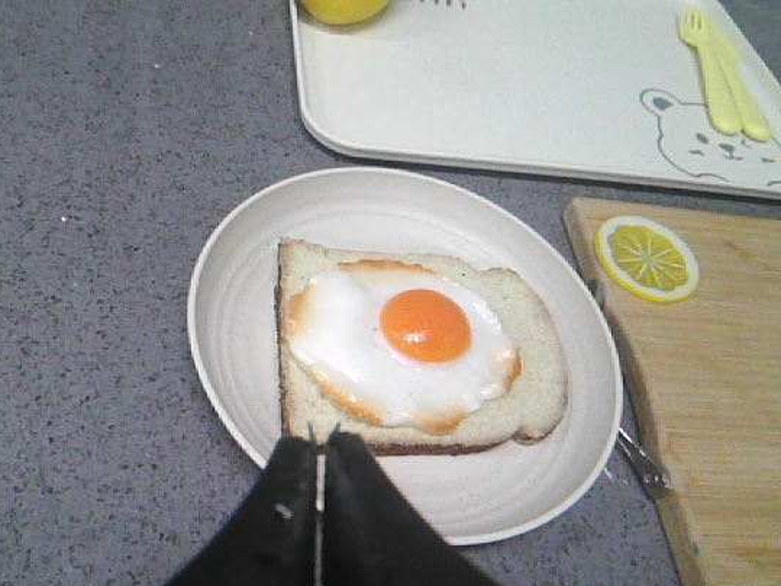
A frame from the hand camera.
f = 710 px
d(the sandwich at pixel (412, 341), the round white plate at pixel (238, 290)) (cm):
8.5
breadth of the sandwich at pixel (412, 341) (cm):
13.5
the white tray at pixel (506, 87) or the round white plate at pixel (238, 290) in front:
round white plate
